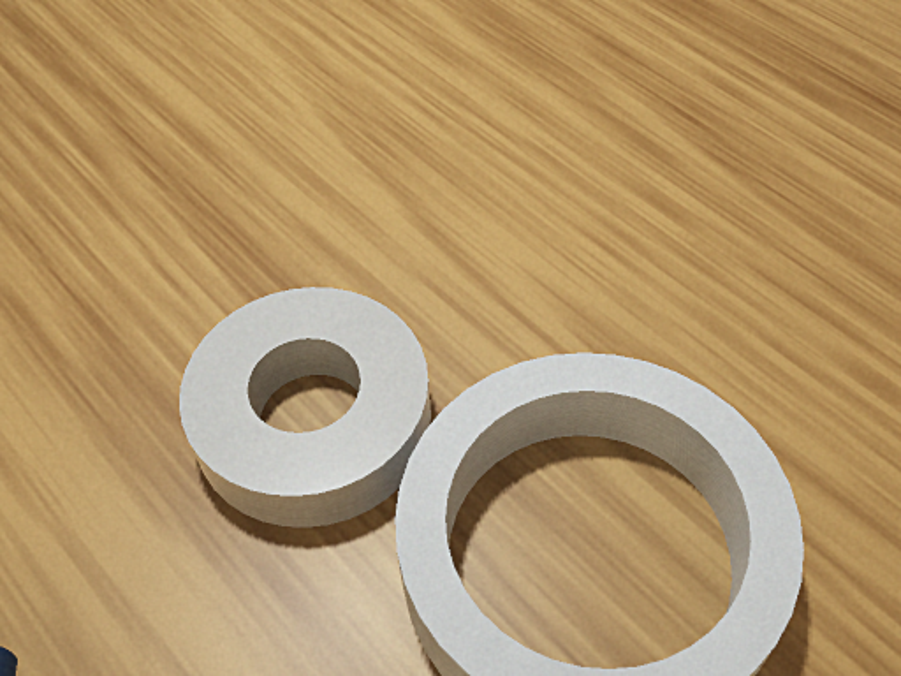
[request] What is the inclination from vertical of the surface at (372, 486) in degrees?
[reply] 0
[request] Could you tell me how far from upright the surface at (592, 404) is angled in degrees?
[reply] 0
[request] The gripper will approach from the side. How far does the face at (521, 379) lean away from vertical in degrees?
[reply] 90
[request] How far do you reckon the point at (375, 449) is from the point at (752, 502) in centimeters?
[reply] 9.9
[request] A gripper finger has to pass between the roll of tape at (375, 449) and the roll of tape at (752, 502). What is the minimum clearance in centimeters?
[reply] 0.4
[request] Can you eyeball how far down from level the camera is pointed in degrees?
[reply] 54
